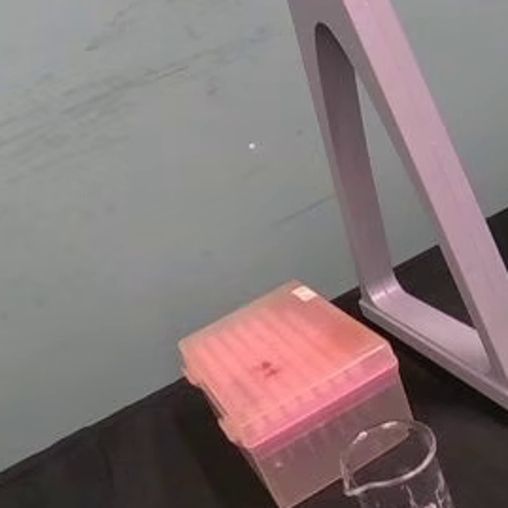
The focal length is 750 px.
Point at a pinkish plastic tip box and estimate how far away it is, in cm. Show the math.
Location: (293, 376)
Endpoints: (225, 433), (371, 332)
Apparent size = √((371 − 225)² + (433 − 332)²) = 178 px
Real size ≈ 7.6 cm
Distance from the camera = focal length × real size ÷ apparent size = 750 × 7.6 ÷ 178 = 32.0 cm
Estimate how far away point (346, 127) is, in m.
0.359
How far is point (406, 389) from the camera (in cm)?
36.1
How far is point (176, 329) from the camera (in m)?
0.725
